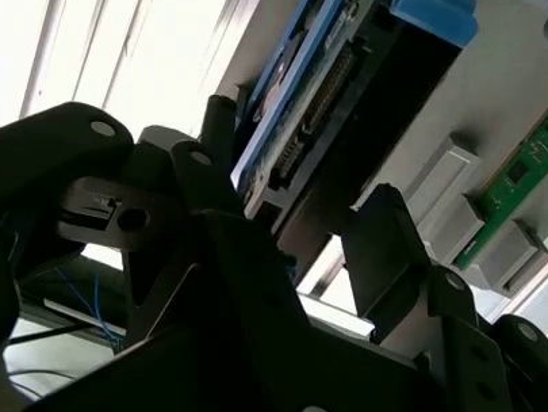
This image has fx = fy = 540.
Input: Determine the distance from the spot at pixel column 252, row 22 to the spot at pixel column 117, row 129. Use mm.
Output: 167 mm
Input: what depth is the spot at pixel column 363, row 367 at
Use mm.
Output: 86 mm
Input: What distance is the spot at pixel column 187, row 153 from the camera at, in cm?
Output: 11.5 cm
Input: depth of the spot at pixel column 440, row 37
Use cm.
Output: 10.9 cm
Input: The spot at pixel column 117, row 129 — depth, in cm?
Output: 10.7 cm
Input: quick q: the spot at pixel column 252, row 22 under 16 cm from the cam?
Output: no
